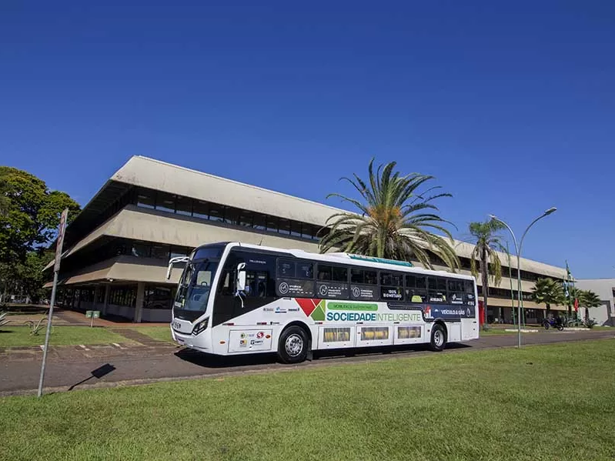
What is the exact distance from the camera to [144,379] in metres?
9.01

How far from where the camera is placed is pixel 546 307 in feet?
194

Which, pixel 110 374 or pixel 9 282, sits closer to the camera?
pixel 110 374

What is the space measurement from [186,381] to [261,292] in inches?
145

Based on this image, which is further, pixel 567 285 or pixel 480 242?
pixel 567 285

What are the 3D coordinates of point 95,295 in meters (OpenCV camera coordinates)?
(-20.64, 6.31, 39.22)

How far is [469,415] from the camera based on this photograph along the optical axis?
20.4 feet

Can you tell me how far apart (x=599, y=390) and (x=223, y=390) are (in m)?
7.67

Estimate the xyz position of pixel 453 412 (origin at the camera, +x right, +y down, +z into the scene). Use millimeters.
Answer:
(2245, 2809, 6384)

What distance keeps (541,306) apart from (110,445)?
2867 inches

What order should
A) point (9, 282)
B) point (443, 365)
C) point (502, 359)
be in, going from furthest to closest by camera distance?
1. point (9, 282)
2. point (502, 359)
3. point (443, 365)

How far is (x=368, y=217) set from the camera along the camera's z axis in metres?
25.5

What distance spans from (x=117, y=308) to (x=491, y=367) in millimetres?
31318

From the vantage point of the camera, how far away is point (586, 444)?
5.20m

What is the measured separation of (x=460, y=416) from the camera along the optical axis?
20.3 ft

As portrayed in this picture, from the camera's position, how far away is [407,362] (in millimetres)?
12555

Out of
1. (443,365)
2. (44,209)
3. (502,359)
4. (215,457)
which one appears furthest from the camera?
(44,209)

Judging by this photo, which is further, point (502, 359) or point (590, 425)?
point (502, 359)

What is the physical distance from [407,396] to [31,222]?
39650 mm

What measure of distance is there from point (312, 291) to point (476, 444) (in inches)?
330

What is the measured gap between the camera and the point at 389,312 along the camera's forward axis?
609 inches

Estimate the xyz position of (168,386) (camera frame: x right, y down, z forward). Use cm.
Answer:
(-270, 305, 789)

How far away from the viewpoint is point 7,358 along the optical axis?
11.0 metres
